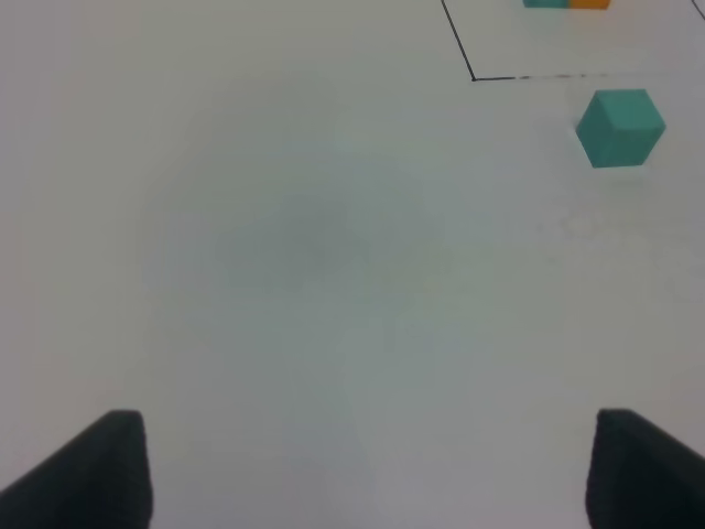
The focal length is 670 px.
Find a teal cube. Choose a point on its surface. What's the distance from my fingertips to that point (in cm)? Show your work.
Where the fingertips would meet: at (376, 431), depth ~ 12.4 cm
Teal cube: at (620, 127), depth ~ 46.8 cm
Forward = object depth - fingertip depth = 46.8 - 12.4 = 34.4 cm
Right of the fingertips ~ 17.9 cm
Down from the fingertips ~ -12.8 cm
Distance = sqrt(forward**2 + right**2 + down**2) = sqrt(34.4**2 + 17.9**2 + (-12.8)**2) = 40.8 cm
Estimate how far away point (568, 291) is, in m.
0.428
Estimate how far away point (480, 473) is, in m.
0.351
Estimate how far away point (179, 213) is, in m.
0.429
